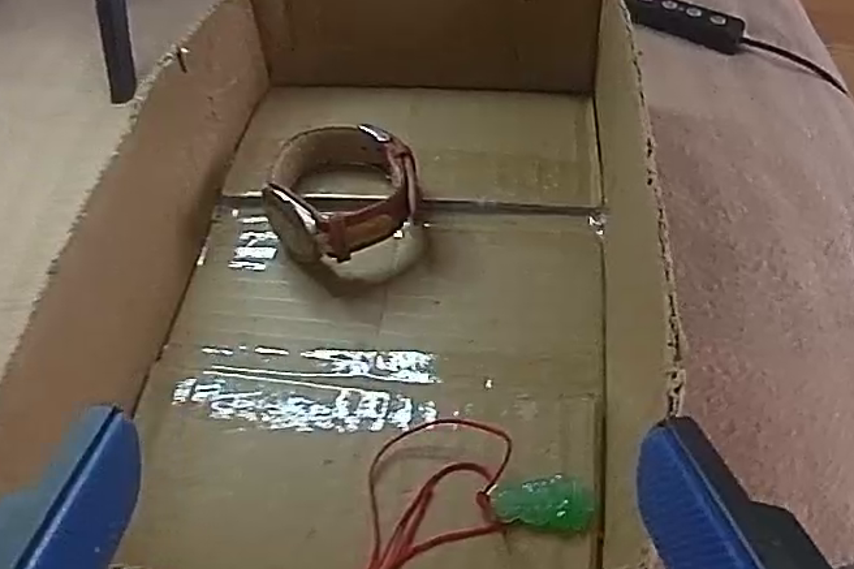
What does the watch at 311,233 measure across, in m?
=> Around 0.056m.
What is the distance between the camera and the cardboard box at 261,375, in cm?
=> Around 26.5cm.
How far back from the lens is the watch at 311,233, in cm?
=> Around 27.9cm.
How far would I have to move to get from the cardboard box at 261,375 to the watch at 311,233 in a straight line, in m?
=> Around 0.052m.
